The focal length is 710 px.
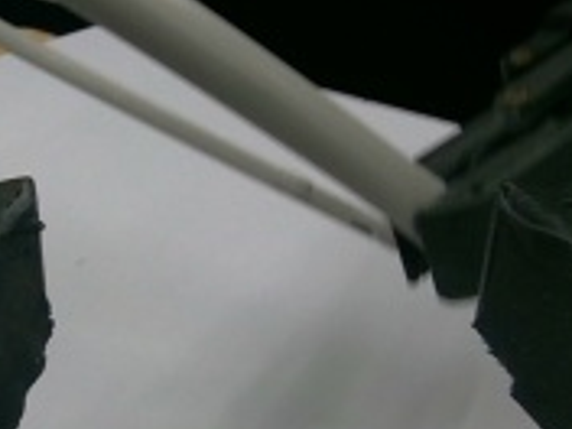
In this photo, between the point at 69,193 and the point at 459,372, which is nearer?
the point at 459,372

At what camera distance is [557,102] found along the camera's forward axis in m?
0.180

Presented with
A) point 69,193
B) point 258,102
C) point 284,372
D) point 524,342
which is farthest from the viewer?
point 69,193

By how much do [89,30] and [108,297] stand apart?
1.214ft

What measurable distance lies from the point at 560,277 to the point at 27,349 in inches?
2.81

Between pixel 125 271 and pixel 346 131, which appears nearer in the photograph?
pixel 346 131

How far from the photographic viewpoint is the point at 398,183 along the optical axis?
0.139 meters

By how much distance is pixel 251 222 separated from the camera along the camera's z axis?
0.366 m

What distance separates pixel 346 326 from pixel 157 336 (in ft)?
0.262

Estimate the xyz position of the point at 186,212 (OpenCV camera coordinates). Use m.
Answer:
(-0.052, -0.001, 0.365)

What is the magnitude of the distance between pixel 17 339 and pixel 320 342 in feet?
0.669

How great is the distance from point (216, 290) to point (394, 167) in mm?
182

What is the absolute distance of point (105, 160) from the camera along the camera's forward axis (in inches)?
15.90

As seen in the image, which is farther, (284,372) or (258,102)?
(284,372)

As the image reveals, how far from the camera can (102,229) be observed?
13.30 inches

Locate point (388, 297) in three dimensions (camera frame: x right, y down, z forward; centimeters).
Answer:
(4.5, 3.8, 32.2)

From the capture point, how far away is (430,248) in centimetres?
14.2

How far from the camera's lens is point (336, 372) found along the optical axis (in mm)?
272

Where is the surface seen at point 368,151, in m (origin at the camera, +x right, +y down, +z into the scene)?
(0.015, -0.012, 0.135)

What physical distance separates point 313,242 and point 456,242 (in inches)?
8.53

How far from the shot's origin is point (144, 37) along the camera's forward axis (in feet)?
0.374

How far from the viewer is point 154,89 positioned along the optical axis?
19.43 inches

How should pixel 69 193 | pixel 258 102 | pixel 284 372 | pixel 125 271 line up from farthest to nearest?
pixel 69 193 > pixel 125 271 > pixel 284 372 > pixel 258 102
